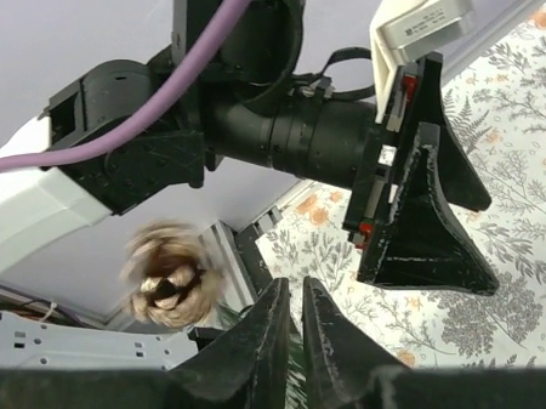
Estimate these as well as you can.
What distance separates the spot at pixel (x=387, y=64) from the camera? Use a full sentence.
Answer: The spot at pixel (x=387, y=64) lies at roughly 23.8 cm from the camera.
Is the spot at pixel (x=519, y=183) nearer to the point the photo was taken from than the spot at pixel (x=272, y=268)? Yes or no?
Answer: yes
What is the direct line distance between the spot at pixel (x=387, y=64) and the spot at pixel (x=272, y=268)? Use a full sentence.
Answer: A string stretched from the spot at pixel (x=387, y=64) to the spot at pixel (x=272, y=268) would measure 49.0 cm.
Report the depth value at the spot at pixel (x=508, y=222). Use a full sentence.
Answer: Measured from the camera, the spot at pixel (x=508, y=222) is 52.7 cm away.
